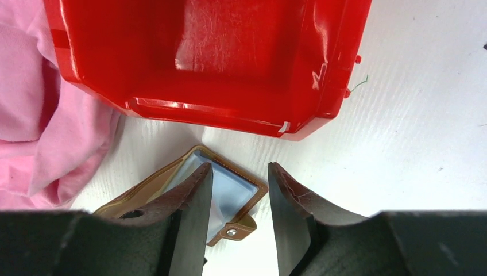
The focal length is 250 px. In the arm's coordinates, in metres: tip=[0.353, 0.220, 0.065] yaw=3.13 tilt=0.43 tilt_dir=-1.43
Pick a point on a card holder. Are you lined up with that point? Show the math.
Card holder: pixel (239, 190)
Where the gripper would land: (245, 128)
Offset right in the picture ~ -0.005 m
Offset up in the picture ~ -0.060 m
Picture right, in the arm's axes = (cos(yaw), sin(yaw)) = (cos(3.13), sin(3.13)) = (-1.000, 0.012)
Picture up, in the arm's axes = (-sin(yaw), cos(yaw)) = (-0.012, -1.000)
Move = offset right * picture right + offset up * picture up = -0.005 * (-1.000, 0.012) + (-0.060) * (-0.012, -1.000) = (0.006, 0.060) m
Target = tip + move = (0.353, 0.220) + (0.006, 0.060) = (0.359, 0.280) m
Distance to move = sqrt(0.006**2 + 0.060**2) = 0.060 m
Lined up (within 0.02 m)? 0.060 >= 0.02, so no
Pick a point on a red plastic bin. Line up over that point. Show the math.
Red plastic bin: pixel (239, 65)
Where the gripper would land: (245, 128)
Offset right in the picture ~ -0.005 m
Offset up in the picture ~ 0.050 m
Picture right, in the arm's axes = (cos(yaw), sin(yaw)) = (cos(3.13), sin(3.13)) = (-1.000, 0.012)
Picture up, in the arm's axes = (-sin(yaw), cos(yaw)) = (-0.012, -1.000)
Move = offset right * picture right + offset up * picture up = -0.005 * (-1.000, 0.012) + 0.050 * (-0.012, -1.000) = (0.004, -0.050) m
Target = tip + move = (0.353, 0.220) + (0.004, -0.050) = (0.357, 0.170) m
Distance to move = sqrt(0.004**2 + (-0.050)**2) = 0.050 m
Lined up before the move (within 0.02 m)? 0.050 >= 0.02, so no
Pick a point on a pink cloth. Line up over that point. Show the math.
Pink cloth: pixel (58, 125)
Where the gripper would land: (245, 128)
Offset right in the picture ~ -0.114 m
Offset up in the picture ~ 0.022 m
Picture right, in the arm's axes = (cos(yaw), sin(yaw)) = (cos(3.13), sin(3.13)) = (-1.000, 0.012)
Picture up, in the arm's axes = (-sin(yaw), cos(yaw)) = (-0.012, -1.000)
Move = offset right * picture right + offset up * picture up = -0.114 * (-1.000, 0.012) + 0.022 * (-0.012, -1.000) = (0.114, -0.023) m
Target = tip + move = (0.353, 0.220) + (0.114, -0.023) = (0.467, 0.197) m
Distance to move = sqrt(0.114**2 + (-0.023)**2) = 0.116 m
Lined up before the move (within 0.02 m)? 0.116 >= 0.02, so no
